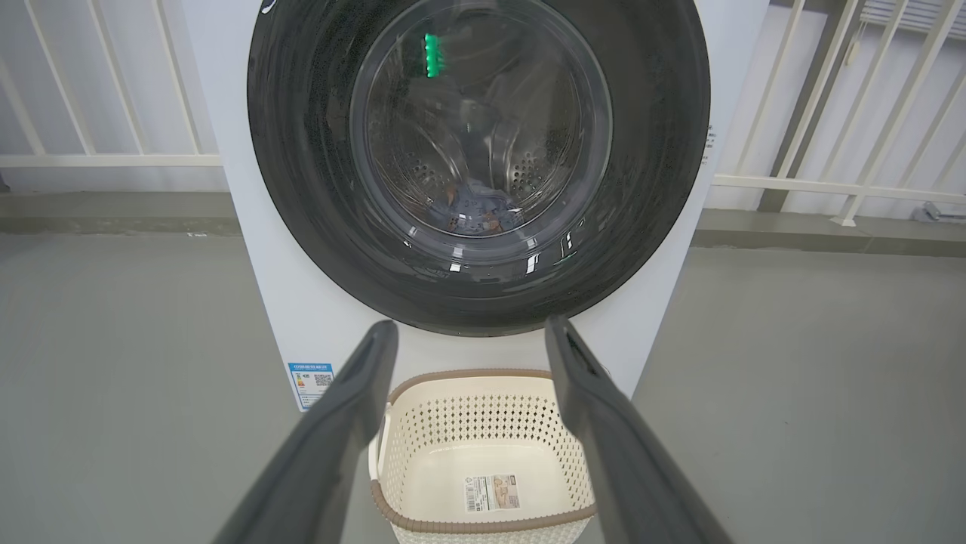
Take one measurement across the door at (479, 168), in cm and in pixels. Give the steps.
Real size ~ 45.0 cm
Endpoints: (259, 168), (699, 168)
Size in the image = 699 - 259 = 440 px
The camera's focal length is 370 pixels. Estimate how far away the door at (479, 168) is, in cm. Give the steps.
Depth = focal length * real size / size in the image = 370 * 45.0 / 440 = 37.8 cm
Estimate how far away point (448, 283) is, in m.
0.45
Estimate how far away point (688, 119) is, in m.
0.36
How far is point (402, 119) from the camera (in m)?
0.41
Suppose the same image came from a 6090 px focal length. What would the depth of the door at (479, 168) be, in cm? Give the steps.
Depth = focal length * real size / size in the image = 6090 * 45.0 / 440 = 622.8 cm
